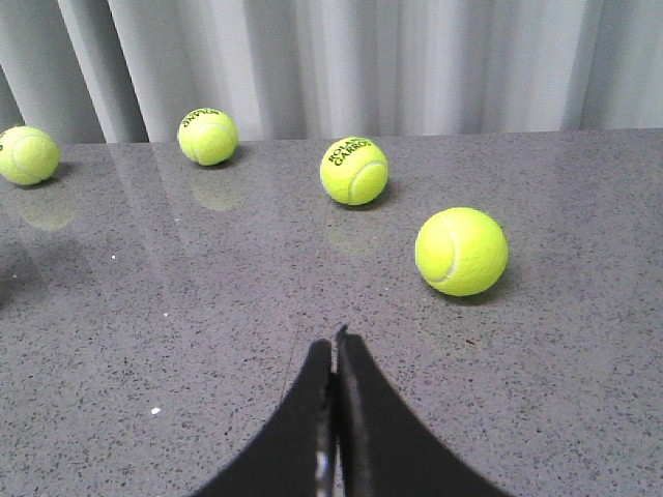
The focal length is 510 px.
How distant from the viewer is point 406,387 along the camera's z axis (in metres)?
0.326

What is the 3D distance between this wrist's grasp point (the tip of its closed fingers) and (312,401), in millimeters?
32

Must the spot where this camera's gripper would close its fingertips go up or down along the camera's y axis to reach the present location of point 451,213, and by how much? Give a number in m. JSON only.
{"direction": "up", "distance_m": 0.049}

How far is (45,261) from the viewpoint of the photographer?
18.84 inches

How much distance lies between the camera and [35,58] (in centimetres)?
67.6

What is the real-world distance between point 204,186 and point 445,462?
21.24 inches

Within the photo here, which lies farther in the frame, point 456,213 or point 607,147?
point 607,147

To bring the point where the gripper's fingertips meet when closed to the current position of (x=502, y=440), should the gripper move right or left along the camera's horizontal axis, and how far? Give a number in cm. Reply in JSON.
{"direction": "right", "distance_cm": 9.6}

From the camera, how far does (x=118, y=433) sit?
0.315m

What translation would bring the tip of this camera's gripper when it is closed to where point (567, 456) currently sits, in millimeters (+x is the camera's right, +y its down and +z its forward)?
(127, 88, 164)

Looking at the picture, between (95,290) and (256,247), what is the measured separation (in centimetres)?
13.9

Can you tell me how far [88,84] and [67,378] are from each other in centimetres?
45.5

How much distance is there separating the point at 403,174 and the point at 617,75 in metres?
0.285

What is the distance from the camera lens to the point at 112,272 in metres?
0.454

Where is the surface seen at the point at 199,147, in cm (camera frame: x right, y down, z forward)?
(-14.9, -10.3, 59.1)

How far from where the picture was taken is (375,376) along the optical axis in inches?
3.70

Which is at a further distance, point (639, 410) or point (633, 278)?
point (633, 278)

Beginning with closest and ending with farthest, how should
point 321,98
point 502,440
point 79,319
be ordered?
1. point 502,440
2. point 79,319
3. point 321,98

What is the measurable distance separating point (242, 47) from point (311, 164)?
0.166 m

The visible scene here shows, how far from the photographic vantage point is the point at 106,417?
326 millimetres

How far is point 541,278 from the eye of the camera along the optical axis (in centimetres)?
40.3

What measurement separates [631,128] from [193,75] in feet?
1.824

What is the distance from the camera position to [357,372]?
0.312ft

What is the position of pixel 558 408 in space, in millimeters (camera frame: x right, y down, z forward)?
(137, 102, 305)

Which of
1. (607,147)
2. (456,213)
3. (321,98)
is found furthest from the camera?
(321,98)

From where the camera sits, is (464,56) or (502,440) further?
(464,56)

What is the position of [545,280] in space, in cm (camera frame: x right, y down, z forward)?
(16.9, 3.4, 40.1)
